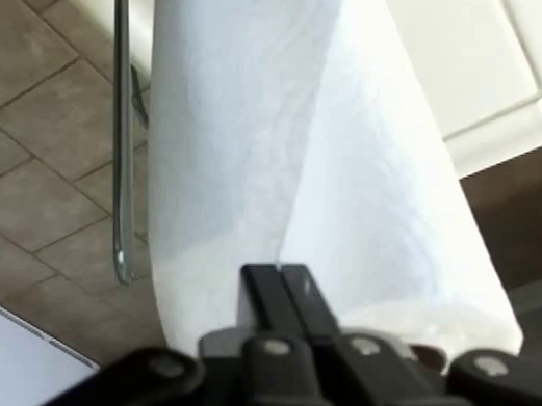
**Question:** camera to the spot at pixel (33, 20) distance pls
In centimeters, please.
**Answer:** Its depth is about 155.8 cm.

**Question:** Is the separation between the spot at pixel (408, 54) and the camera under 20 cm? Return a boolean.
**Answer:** false

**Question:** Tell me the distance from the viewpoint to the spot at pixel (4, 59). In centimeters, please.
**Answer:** Depth: 162.1 cm.

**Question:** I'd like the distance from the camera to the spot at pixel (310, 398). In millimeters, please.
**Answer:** I'd say 108 mm.

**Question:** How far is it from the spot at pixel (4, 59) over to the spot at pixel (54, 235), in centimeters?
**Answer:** Close to 65.5 cm.

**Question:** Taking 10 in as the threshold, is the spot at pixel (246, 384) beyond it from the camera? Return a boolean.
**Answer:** false

